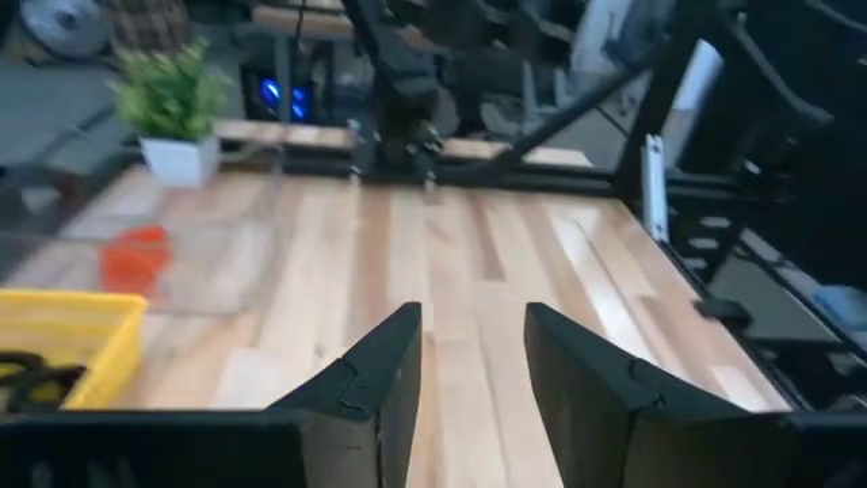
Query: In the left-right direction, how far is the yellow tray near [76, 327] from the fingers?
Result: 28.8 cm to the left, more or less.
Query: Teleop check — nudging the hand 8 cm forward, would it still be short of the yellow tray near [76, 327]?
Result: yep
